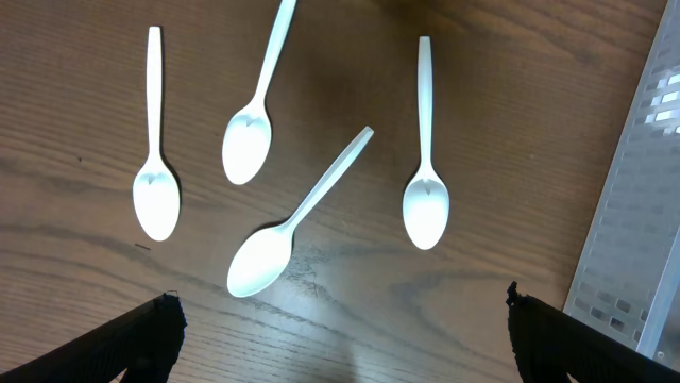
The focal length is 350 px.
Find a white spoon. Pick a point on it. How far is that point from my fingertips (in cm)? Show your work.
Where the fingertips would meet: pixel (338, 314), depth ~ 9.5 cm
White spoon: pixel (426, 195), depth ~ 27.9 cm
Forward = object depth - fingertip depth = 27.9 - 9.5 = 18.4 cm
Right of the fingertips ~ 6.9 cm
Down from the fingertips ~ -3.1 cm
Distance = sqrt(forward**2 + right**2 + down**2) = sqrt(18.4**2 + 6.9**2 + (-3.1)**2) = 19.9 cm
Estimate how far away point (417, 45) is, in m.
0.275
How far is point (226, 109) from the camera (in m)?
0.276
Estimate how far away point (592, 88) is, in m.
0.278
